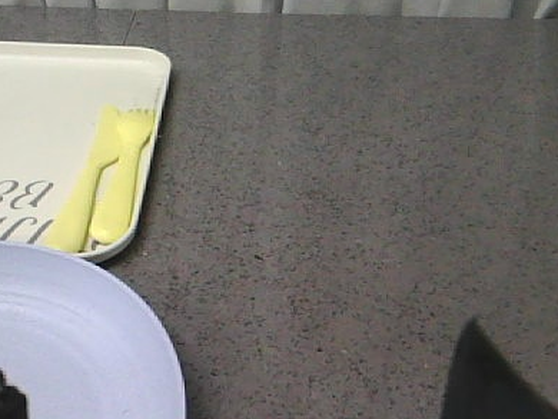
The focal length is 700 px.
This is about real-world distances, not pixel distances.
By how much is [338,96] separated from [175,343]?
278 millimetres

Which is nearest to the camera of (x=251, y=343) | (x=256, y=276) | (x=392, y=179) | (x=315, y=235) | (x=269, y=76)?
(x=251, y=343)

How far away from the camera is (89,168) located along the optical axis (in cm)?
45.7

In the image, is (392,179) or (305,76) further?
(305,76)

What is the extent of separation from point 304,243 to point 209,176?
0.292ft

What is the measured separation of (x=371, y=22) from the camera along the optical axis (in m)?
0.68

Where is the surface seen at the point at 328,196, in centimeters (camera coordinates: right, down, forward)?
(3.1, -0.8, 45.4)

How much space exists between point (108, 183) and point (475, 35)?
1.256 feet

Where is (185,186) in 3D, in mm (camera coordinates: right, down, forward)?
(-61, -15, 454)

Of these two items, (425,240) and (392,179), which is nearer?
(425,240)

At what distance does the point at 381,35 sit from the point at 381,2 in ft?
0.16

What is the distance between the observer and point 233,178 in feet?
1.53

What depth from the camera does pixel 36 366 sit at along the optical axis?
1.077 ft

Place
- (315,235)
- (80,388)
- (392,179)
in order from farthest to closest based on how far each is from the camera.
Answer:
1. (392,179)
2. (315,235)
3. (80,388)

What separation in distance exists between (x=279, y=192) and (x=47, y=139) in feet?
0.56

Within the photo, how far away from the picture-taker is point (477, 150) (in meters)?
0.51

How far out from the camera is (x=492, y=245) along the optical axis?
0.43 meters

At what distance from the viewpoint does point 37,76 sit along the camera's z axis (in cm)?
55.7

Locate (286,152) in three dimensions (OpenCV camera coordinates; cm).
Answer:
(0.5, -4.0, 49.2)

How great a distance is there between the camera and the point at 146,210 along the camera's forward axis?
43.3 cm

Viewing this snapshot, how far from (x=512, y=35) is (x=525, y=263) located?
31.9cm

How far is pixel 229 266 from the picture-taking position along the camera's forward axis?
397 mm
